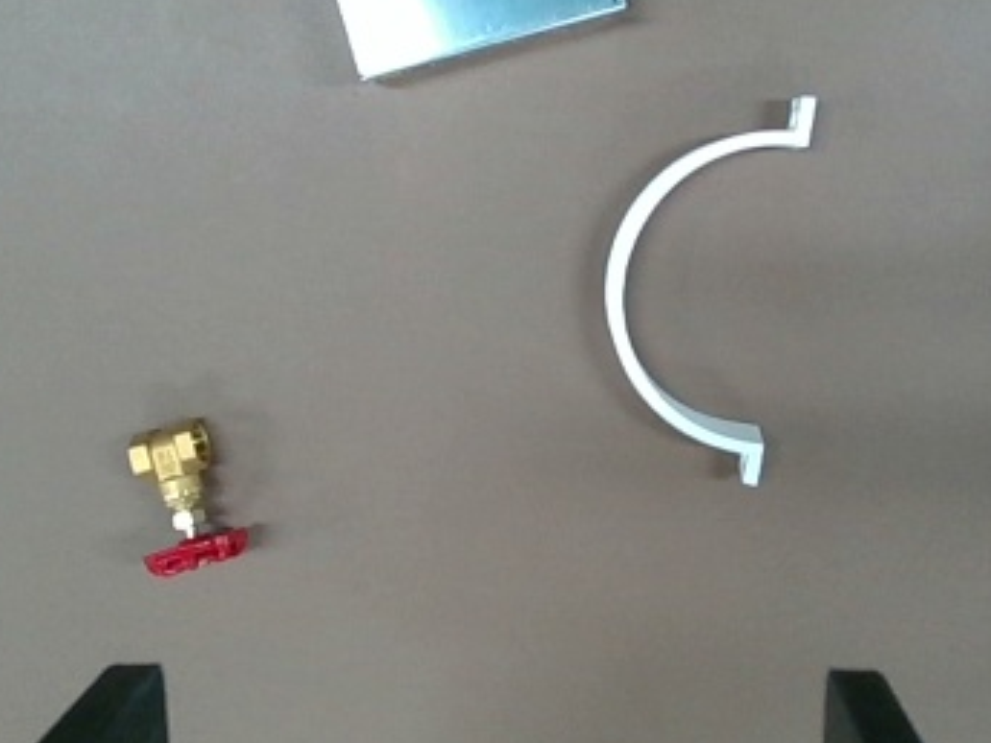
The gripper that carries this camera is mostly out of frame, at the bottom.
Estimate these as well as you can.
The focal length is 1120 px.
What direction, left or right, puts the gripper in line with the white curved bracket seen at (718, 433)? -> Right
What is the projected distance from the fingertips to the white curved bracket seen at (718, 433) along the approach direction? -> 408 millimetres
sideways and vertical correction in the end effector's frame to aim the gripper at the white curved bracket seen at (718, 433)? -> 88 millimetres to the right, 37 millimetres down
